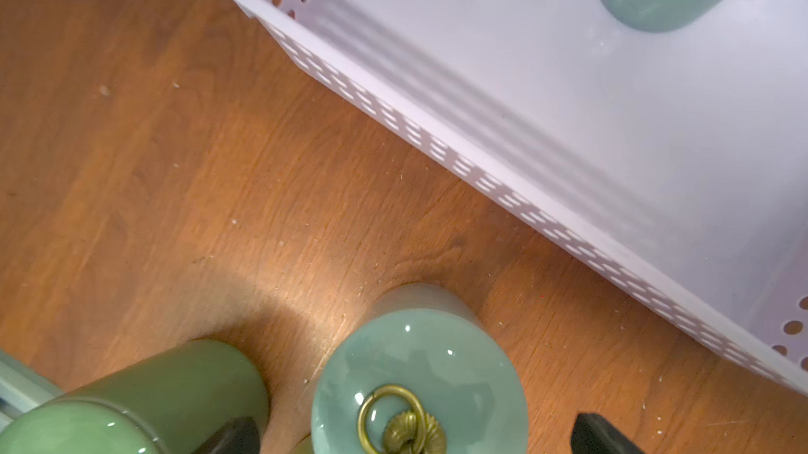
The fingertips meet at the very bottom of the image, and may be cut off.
As far as I can tell, the basket at (x=701, y=152) is 0.197 metres from the camera.
To be in line with the basket at (x=701, y=152), the fingertips should slide 0.167 metres to the right.
